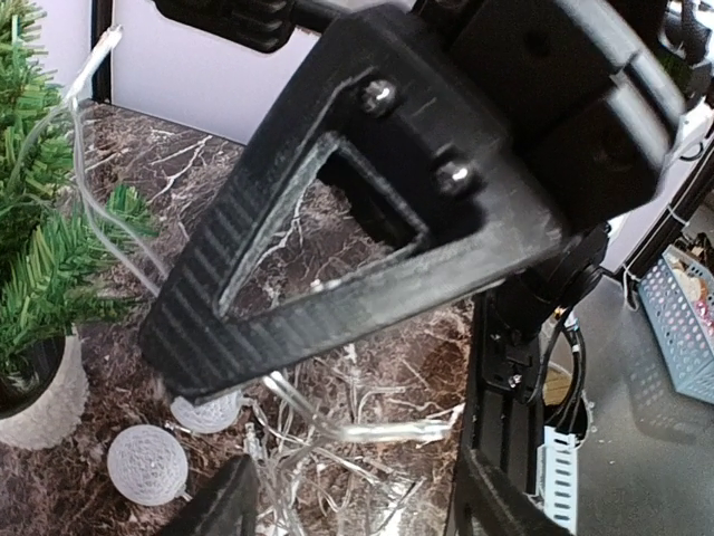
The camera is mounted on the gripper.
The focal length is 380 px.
Prompt: Looking at this photo, is point (92, 469) farther from the camera than point (387, 440)?
Response: no

Prompt: Does point (387, 353) lie farther from the camera than point (601, 295)?
Response: no

Prompt: Based on this photo, what's the distance between point (175, 240) and point (387, 353) in centimeters?
Response: 23 cm

